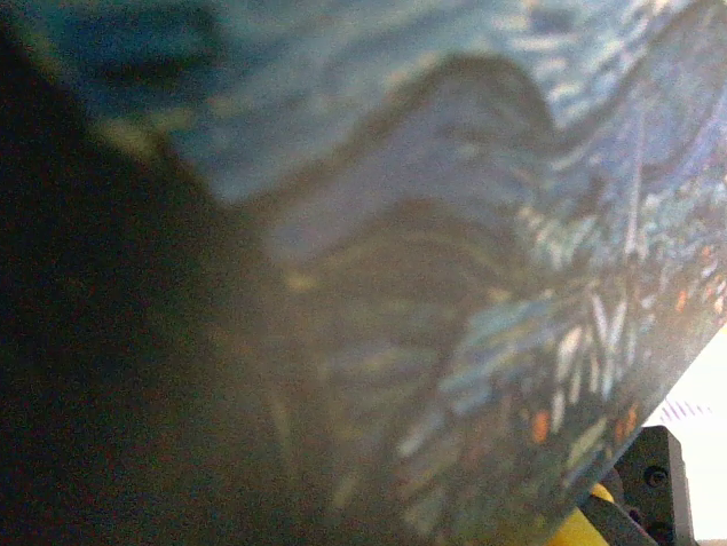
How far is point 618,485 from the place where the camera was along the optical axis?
125 mm

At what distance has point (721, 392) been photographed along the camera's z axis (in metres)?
0.52

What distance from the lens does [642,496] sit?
13.0 centimetres

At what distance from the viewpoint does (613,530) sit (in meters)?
0.10

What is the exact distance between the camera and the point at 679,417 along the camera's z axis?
54.9 centimetres

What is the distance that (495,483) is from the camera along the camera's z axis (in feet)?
0.18

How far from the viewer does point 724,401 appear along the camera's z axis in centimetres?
52.3
